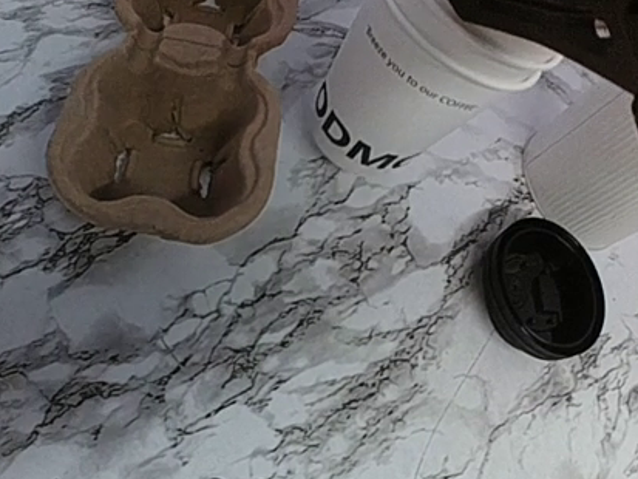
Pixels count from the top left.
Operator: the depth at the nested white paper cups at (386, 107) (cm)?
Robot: 24.6 centimetres.
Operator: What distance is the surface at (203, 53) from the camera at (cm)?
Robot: 25.5 centimetres.
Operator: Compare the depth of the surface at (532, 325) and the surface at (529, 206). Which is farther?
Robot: The surface at (529, 206).
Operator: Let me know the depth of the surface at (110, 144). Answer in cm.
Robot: 24.7 centimetres.
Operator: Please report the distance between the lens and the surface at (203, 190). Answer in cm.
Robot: 27.4 centimetres.
